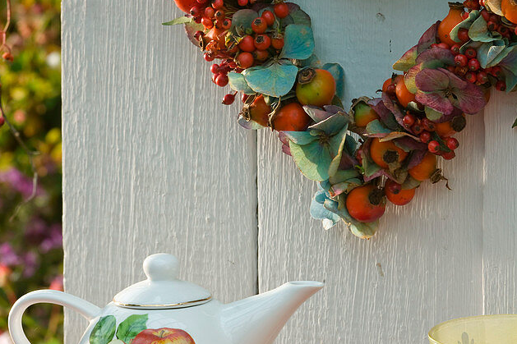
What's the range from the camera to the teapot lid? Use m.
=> 0.847
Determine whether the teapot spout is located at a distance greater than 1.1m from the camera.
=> no
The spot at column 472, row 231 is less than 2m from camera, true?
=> yes
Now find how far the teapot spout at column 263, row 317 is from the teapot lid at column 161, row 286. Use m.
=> 0.061
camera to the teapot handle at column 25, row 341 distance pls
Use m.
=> 0.877
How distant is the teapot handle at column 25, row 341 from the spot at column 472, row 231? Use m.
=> 0.271
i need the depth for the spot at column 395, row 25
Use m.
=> 0.884
